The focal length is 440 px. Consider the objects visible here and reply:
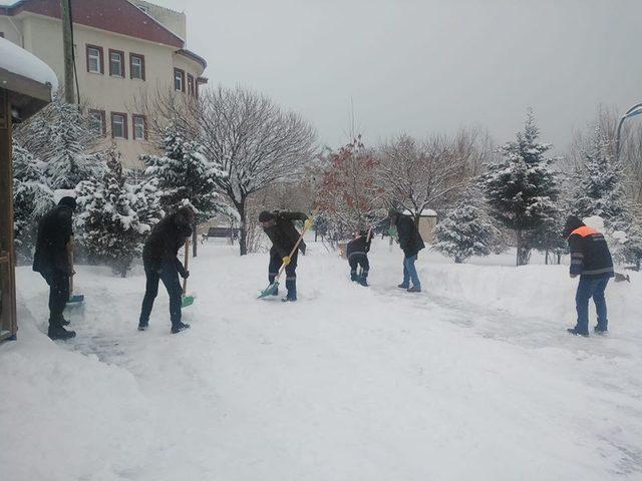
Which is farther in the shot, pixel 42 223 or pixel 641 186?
pixel 641 186

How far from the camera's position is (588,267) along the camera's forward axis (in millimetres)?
6133

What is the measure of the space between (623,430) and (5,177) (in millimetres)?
6128

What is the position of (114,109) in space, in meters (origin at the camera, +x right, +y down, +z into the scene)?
(-10.19, -6.47, 21.80)

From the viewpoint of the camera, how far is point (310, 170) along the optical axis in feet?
53.3

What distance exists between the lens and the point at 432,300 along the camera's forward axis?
8.56 meters

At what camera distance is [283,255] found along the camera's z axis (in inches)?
320

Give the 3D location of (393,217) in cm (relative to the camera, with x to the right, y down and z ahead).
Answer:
(160, -50, 968)

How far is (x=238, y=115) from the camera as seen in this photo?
1499 centimetres

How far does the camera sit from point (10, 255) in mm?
4477

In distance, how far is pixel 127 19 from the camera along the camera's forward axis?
73.2 feet

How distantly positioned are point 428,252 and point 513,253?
25.3ft

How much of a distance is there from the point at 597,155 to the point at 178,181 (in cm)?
1472

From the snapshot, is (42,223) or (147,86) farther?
(147,86)

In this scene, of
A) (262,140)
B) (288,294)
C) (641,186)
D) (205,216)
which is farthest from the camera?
(641,186)

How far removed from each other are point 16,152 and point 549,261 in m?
20.4

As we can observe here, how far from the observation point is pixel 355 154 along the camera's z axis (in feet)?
48.4

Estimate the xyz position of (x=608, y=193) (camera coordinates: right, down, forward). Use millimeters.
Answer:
(10085, -1637, 15477)

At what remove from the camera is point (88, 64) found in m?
21.3

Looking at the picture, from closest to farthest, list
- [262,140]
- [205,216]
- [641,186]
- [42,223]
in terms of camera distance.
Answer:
[42,223] < [205,216] < [262,140] < [641,186]

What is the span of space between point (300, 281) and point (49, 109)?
9647mm

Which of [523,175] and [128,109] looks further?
[128,109]

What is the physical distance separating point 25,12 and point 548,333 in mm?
24279
